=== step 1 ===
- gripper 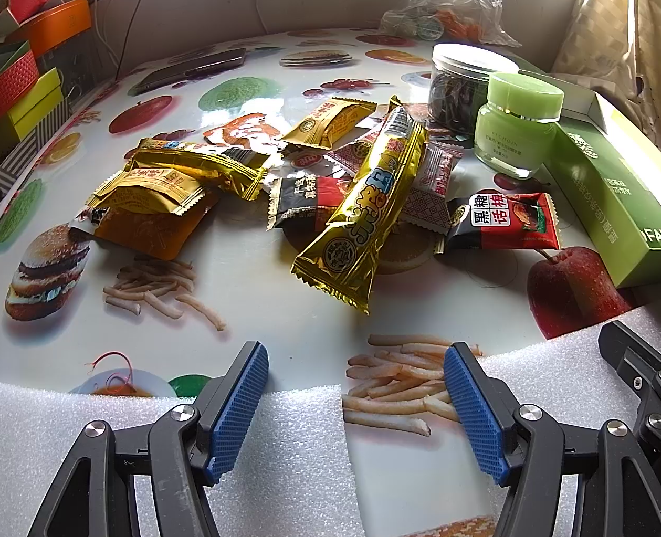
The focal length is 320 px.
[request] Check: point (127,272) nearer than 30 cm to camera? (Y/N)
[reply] Y
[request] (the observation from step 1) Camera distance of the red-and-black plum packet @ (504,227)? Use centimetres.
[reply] 13.5
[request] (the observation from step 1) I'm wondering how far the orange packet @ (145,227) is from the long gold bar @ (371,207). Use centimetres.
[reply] 12.6
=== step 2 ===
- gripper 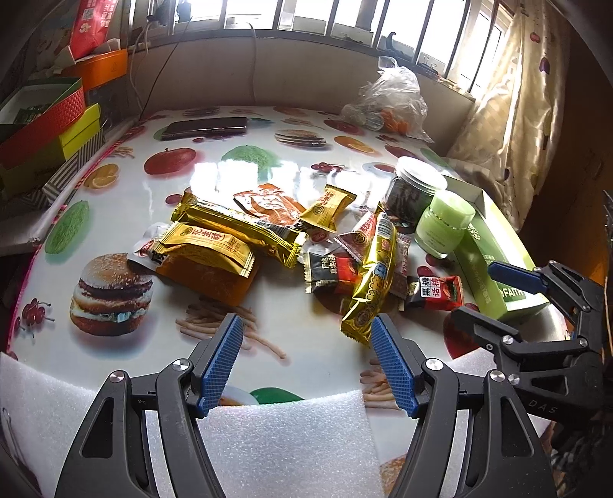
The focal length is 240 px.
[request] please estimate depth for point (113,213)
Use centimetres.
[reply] 20.3
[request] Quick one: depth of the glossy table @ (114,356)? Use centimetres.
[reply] 12.0
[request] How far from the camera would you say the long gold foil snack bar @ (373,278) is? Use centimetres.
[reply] 16.8
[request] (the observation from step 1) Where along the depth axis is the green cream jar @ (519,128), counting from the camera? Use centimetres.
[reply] 15.8
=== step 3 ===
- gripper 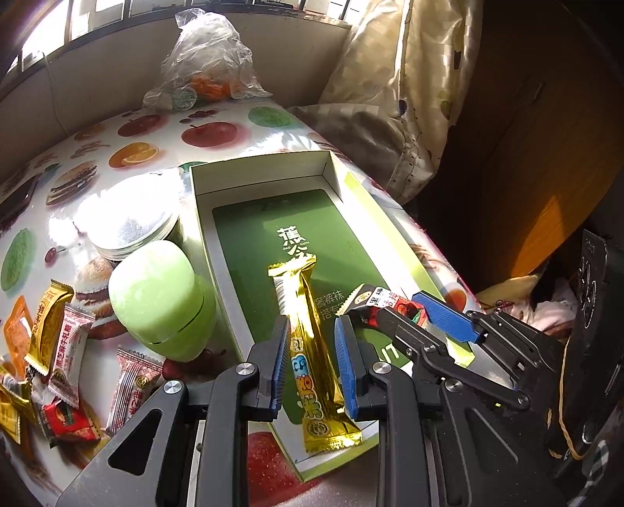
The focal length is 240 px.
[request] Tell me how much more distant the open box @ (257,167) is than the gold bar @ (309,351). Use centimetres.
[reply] 8.7
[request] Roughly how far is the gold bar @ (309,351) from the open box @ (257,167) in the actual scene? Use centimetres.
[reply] 17.5
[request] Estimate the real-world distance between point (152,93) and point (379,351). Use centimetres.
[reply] 50.9
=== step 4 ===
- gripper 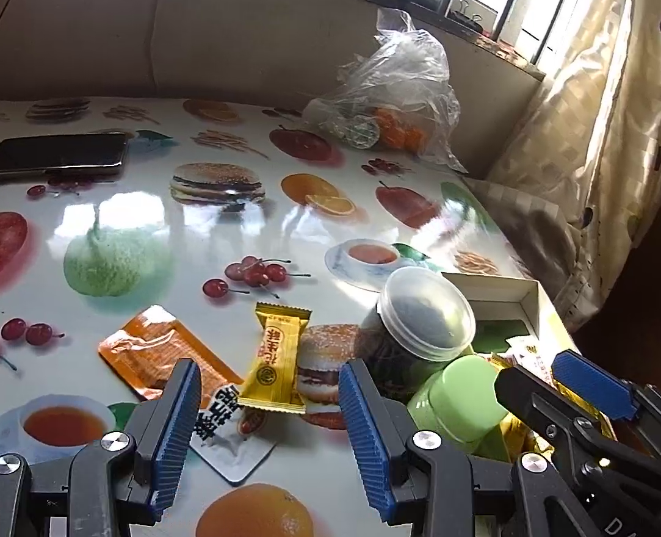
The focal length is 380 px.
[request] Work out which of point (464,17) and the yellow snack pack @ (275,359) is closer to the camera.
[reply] yellow snack pack @ (275,359)
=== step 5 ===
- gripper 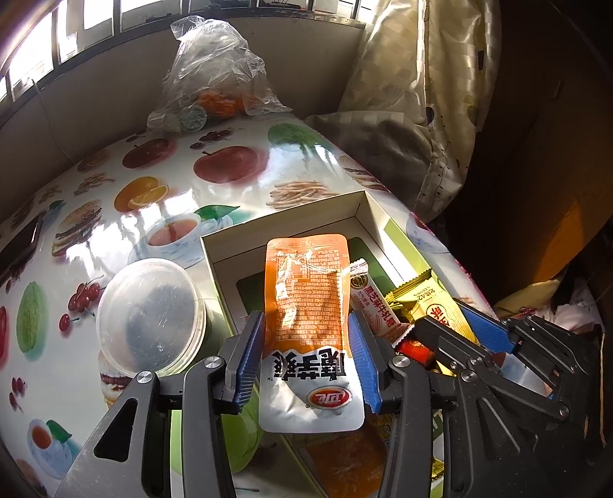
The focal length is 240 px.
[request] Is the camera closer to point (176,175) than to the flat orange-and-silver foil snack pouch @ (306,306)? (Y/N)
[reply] N
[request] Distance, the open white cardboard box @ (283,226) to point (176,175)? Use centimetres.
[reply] 17.1
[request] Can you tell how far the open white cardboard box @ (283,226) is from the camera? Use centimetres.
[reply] 19.0
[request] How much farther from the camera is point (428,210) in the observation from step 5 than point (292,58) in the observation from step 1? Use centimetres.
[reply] 13.6
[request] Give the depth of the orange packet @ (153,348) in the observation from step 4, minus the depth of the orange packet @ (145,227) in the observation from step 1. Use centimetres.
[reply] 4.6
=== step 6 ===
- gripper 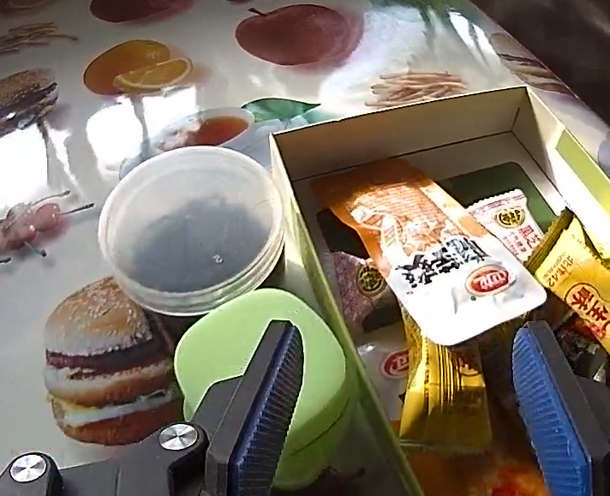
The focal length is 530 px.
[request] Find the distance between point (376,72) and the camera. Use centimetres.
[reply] 32.7
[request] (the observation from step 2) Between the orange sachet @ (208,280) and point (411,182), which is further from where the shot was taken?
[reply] point (411,182)
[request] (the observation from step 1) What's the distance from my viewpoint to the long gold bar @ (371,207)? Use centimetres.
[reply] 13.3
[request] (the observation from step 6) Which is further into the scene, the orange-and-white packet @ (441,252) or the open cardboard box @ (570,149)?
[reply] open cardboard box
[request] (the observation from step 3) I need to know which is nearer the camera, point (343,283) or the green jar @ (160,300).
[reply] green jar @ (160,300)
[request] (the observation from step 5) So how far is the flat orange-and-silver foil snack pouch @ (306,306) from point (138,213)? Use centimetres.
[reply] 21.4
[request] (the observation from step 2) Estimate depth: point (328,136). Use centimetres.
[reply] 41.1
